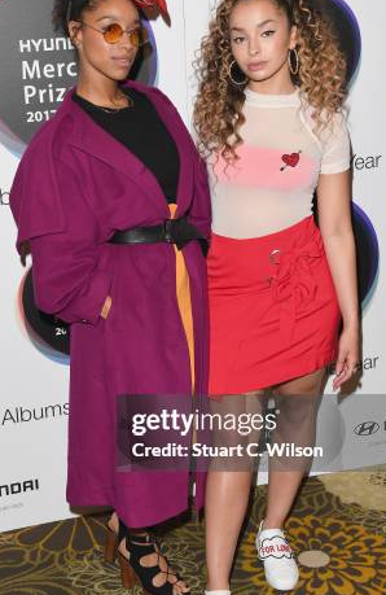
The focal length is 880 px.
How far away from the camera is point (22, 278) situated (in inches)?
112

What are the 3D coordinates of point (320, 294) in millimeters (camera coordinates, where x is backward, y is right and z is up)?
(-2492, 360, 7)

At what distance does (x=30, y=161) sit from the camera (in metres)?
2.31

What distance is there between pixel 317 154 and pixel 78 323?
2.66 feet

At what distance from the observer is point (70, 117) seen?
7.58 feet

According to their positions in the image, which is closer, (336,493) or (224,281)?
(224,281)

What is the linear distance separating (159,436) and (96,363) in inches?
11.3

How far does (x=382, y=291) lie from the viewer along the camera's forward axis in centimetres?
325

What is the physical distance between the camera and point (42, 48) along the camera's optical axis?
2.66 meters

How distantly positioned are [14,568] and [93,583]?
0.95 feet

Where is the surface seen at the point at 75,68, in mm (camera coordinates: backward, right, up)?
(-2706, -360, 703)

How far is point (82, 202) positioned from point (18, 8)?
0.73m

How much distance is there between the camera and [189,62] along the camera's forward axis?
2790mm

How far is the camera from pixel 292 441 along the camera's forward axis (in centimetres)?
272

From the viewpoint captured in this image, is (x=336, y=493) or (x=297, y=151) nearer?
(x=297, y=151)

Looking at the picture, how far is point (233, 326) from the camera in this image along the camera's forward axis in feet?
8.17

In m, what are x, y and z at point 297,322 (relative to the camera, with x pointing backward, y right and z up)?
(-2.47, 0.29, -0.07)

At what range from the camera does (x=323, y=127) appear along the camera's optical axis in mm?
2368

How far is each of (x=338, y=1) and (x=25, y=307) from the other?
56.2 inches

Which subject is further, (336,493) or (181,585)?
(336,493)

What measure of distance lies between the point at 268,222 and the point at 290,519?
115cm
